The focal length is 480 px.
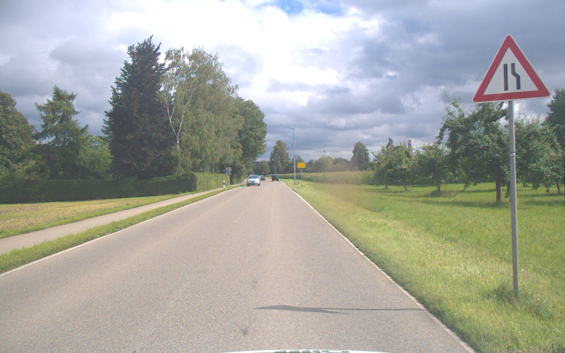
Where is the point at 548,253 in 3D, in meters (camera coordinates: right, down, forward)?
(5.08, 1.47, 9.23)

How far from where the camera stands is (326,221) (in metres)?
15.3

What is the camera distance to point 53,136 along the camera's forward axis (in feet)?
228

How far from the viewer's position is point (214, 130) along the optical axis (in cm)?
7506

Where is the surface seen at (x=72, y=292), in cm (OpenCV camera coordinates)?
(-287, 151, 635)

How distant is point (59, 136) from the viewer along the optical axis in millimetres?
65757

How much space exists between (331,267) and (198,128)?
6635 cm

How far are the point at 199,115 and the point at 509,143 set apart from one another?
154 ft

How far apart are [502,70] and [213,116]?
69.4 meters

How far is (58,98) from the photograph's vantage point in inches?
2736

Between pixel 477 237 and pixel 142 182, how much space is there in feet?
185

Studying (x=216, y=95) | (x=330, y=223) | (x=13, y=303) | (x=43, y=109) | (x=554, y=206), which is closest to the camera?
(x=13, y=303)

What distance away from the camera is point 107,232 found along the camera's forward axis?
13056mm

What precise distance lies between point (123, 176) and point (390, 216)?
51.4 m

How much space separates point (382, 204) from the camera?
70.8 ft

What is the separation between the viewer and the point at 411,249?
965 centimetres

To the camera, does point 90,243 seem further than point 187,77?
No

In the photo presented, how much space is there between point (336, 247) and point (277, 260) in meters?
2.03

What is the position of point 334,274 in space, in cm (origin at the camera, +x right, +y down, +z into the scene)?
(72, 149, 732)

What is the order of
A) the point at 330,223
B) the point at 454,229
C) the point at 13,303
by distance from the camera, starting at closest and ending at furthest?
1. the point at 13,303
2. the point at 454,229
3. the point at 330,223

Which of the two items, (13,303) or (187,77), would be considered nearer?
(13,303)

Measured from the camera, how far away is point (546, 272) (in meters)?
7.65

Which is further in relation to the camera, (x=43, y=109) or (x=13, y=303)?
(x=43, y=109)
